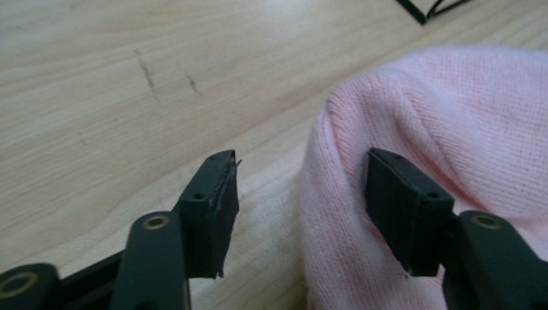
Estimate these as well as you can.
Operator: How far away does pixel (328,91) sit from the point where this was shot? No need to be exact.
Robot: around 0.16m
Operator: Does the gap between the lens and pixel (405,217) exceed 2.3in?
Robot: yes
